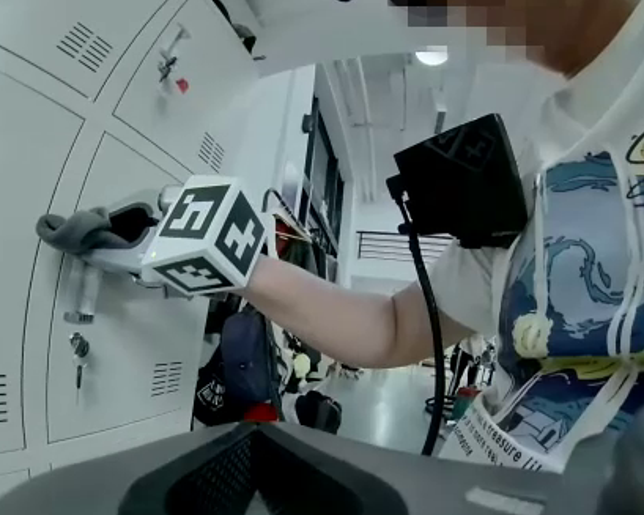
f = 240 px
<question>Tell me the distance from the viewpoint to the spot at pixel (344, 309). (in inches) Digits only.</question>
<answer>11.1</answer>
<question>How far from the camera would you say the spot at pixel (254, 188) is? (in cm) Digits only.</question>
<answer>140.3</answer>
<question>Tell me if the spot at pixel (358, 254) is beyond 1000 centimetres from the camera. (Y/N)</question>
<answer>N.</answer>
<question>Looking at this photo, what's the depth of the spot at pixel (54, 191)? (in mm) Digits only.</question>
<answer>162</answer>
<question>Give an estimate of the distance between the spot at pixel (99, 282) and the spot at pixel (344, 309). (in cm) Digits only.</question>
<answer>31.3</answer>
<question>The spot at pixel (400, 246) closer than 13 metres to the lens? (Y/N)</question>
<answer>Y.</answer>
